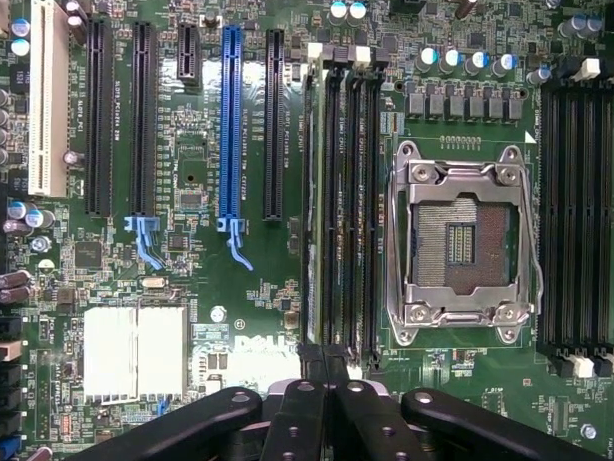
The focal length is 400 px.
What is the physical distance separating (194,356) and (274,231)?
72mm

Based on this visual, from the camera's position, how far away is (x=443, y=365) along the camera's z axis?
201 millimetres

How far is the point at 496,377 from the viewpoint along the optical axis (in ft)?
0.669

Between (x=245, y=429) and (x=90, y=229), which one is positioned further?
(x=90, y=229)

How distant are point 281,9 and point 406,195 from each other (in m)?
0.111

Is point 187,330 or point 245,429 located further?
point 187,330

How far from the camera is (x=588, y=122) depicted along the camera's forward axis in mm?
206

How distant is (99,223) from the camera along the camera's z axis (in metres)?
0.186

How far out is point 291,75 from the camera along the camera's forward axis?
0.638ft

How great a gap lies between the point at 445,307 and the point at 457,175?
6.6 centimetres

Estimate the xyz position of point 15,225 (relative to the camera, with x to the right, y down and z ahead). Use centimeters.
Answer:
(-13.0, -0.2, 17.3)

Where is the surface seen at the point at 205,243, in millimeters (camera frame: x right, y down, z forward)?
(-49, 6, 191)

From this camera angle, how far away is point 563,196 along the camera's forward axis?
20.5cm

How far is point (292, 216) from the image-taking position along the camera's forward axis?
0.638ft

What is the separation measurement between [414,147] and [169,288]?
0.140m

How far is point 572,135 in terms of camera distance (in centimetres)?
20.5

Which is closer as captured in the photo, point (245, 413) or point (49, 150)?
point (245, 413)

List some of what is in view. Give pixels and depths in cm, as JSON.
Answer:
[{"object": "empty processor socket", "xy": [459, 244], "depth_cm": 20.0}, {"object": "ram", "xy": [318, 199], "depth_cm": 19.3}]
